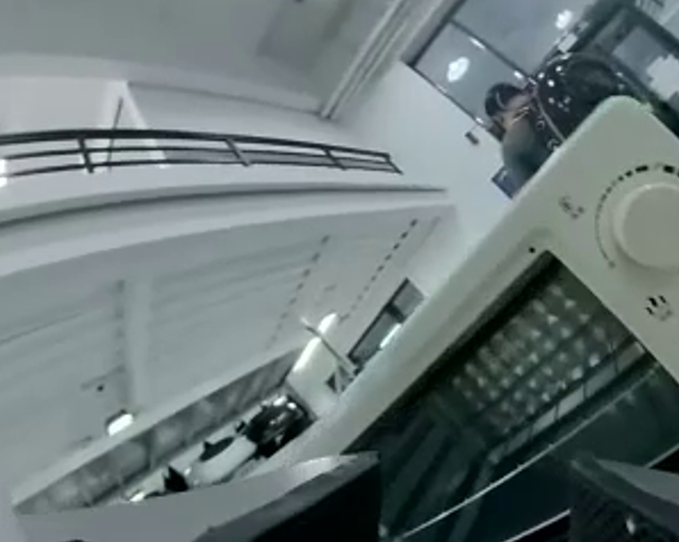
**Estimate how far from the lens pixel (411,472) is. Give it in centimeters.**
About 36.3 cm.

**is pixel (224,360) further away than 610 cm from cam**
no

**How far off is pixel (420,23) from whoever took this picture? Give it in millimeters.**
Looks like 4108 mm.

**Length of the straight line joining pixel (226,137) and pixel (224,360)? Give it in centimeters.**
227.3 cm or so.

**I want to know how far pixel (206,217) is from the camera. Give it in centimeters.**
About 207.5 cm.

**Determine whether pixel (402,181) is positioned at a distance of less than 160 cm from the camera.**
no

